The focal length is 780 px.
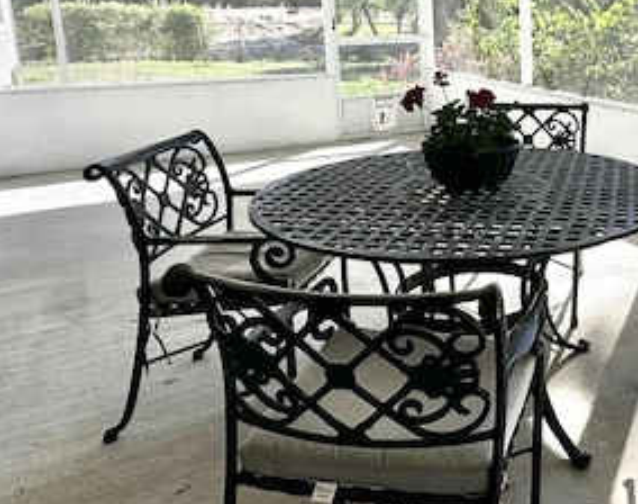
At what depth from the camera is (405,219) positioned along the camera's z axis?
2.11 metres

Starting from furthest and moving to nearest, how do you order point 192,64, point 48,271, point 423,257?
point 192,64, point 48,271, point 423,257

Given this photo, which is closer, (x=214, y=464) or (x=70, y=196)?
(x=214, y=464)

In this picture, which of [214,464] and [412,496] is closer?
[412,496]

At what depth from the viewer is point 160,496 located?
2.29m

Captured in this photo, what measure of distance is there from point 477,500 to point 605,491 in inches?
31.3

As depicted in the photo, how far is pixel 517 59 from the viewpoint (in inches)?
237

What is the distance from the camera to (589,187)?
2295mm

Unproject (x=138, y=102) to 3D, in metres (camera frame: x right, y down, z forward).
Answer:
(-1.46, -1.27, 6.97)

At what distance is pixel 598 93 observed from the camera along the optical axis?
198 inches

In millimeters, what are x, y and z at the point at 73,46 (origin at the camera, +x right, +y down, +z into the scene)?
(-1907, -1662, 6725)

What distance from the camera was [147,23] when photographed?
684 cm

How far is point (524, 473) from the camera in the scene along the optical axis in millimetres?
2172

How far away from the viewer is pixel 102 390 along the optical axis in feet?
9.68

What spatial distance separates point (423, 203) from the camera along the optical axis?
88.9 inches

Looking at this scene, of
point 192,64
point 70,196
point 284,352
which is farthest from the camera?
point 192,64

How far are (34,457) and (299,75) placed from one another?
5.37 metres

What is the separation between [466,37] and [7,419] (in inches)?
209

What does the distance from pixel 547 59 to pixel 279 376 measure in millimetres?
4801

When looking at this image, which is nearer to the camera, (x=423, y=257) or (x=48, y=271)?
(x=423, y=257)

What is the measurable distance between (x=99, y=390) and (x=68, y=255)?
1.79 metres

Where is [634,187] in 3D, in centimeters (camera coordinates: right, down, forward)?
(97, -20, 227)

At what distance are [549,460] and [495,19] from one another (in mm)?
4930
